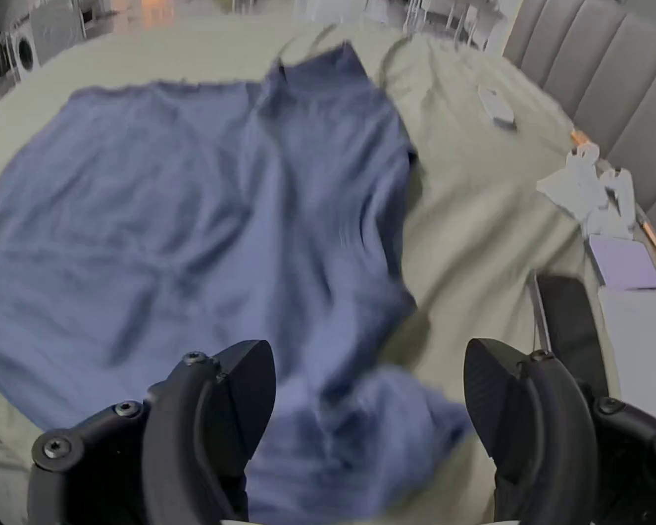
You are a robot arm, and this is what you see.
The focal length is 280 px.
From the camera, how far is point <567, 211> (inches)? Answer in JSON. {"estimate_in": 10.6}
Estimate depth: the shirt located at <184, 210>. (in inches) Answer in JSON. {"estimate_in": 9.6}
Depth reading at point <309, 60> (inches)? Answer in JSON. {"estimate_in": 14.3}
Who is nearer to the camera, point <413, 182> or point <386, 99>? Answer in JSON. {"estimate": "point <413, 182>"}
Between point <375, 151> and point <524, 312>, what's closest to the camera? Answer in JSON. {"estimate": "point <524, 312>"}
Depth of point <384, 20> from the viewer (inches)? Answer in JSON. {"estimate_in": 88.8}
